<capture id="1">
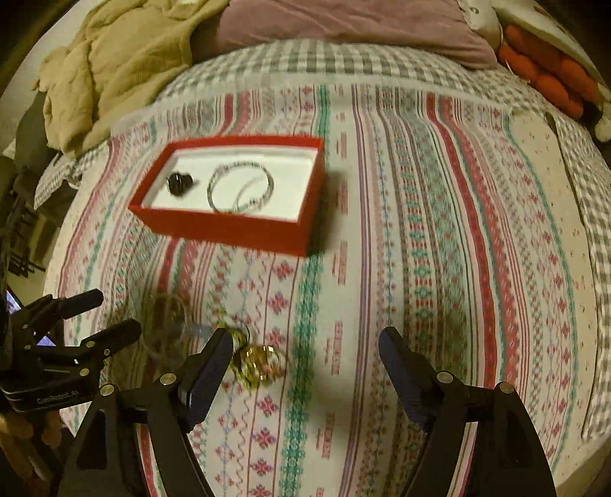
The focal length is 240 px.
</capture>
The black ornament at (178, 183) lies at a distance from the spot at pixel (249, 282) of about 12cm.
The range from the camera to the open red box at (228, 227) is 18cm.
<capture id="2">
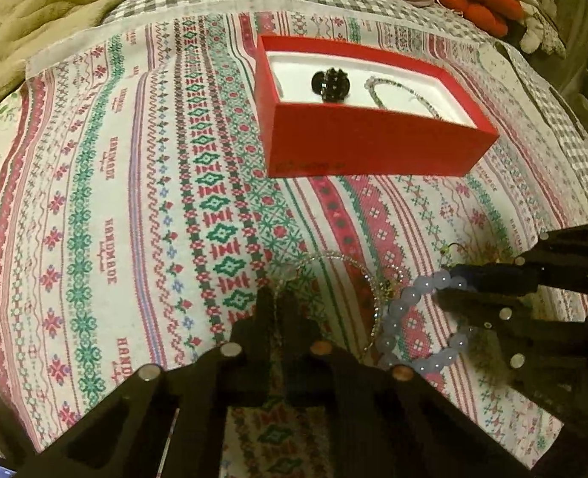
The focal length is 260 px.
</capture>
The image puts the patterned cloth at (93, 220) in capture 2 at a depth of 13cm.
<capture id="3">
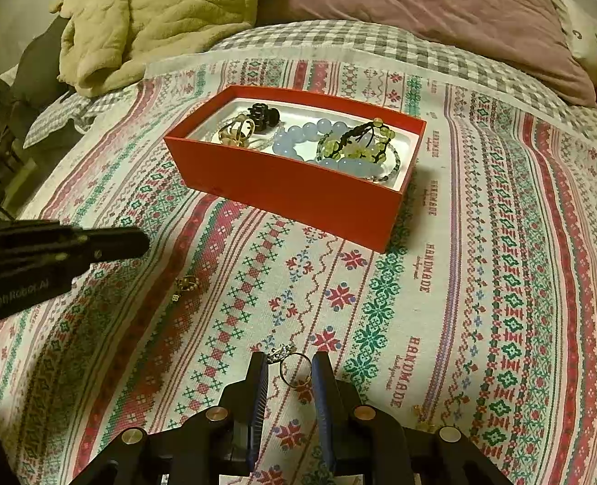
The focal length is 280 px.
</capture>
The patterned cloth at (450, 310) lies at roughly 15cm from the camera.
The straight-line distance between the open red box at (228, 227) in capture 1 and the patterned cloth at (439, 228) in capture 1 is 19cm.
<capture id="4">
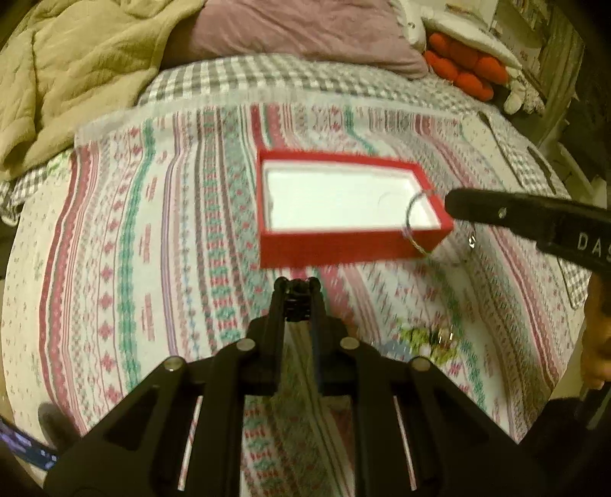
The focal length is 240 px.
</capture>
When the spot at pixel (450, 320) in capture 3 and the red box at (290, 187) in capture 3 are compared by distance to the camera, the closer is the spot at pixel (450, 320) in capture 3.
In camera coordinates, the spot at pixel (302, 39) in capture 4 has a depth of 43cm.
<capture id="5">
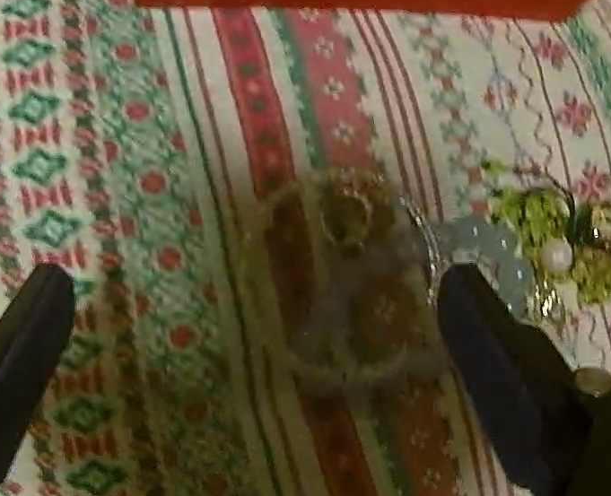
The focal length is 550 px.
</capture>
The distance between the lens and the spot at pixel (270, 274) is 16cm.
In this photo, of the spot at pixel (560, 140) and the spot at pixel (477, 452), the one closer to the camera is the spot at pixel (477, 452).
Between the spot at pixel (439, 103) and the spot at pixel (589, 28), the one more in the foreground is the spot at pixel (439, 103).
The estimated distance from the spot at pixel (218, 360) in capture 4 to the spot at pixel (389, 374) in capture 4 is 6cm.
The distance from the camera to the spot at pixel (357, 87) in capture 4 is 38cm.
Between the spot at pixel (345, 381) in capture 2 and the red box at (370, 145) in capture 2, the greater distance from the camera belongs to the red box at (370, 145) in capture 2.
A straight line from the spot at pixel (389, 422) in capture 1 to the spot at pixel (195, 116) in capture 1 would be 47cm long.
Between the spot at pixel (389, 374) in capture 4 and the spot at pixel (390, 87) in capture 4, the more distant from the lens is the spot at pixel (390, 87) in capture 4.
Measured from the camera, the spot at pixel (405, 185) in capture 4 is 24cm away.
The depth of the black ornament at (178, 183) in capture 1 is 19cm.
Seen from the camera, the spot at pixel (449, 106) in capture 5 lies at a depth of 18cm.
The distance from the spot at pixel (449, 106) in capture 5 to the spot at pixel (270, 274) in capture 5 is 8cm.
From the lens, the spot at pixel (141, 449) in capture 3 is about 5cm away.
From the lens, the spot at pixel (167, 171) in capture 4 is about 24cm away.
